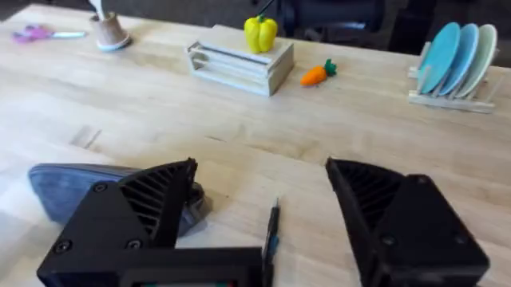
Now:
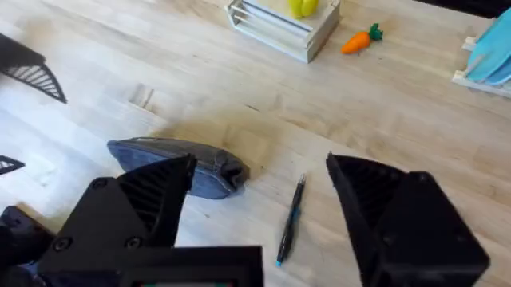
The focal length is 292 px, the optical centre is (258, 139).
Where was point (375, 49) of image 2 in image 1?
[332, 81]
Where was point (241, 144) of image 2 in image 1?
[202, 175]
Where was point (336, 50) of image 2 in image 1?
[295, 85]
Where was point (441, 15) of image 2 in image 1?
[383, 55]
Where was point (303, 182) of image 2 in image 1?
[277, 206]
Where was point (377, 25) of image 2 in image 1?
[330, 60]
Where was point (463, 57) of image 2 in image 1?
[412, 82]
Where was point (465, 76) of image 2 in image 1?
[419, 93]
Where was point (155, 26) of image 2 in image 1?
[110, 77]
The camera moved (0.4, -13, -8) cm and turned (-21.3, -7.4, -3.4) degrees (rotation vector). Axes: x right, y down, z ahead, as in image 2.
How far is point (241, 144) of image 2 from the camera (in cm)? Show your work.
Same point in image 1: (202, 175)
Lens distortion: small
With the camera's turn undone = (202, 175) rotated by (21.3, 7.4, 3.4) degrees = (241, 63)
Disparity in y = 63 − 144 = -81 px
Pixels from centre = 63 − 139 = -76 px
Depth = (focal length × move down − pixels from centre × move ahead) ÷ disparity = (292 × (-13) − (-76) × (-8)) ÷ (-81) = (-3796 − 608) ÷ (-81) = -4404 ÷ (-81) = 54.4 cm
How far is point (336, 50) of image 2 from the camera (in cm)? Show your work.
Same point in image 1: (295, 85)
Lens distortion: small
With the camera's turn undone = (295, 85) rotated by (21.3, 7.4, 3.4) degrees = (351, -41)
Disparity in y = -41 − 50 = -91 px
Pixels from centre = -41 − 139 = -180 px
Depth = (focal length × move down − pixels from centre × move ahead) ÷ disparity = (292 × (-13) − (-180) × (-8)) ÷ (-91) = (-3796 − 1440) ÷ (-91) = -5236 ÷ (-91) = 57.5 cm
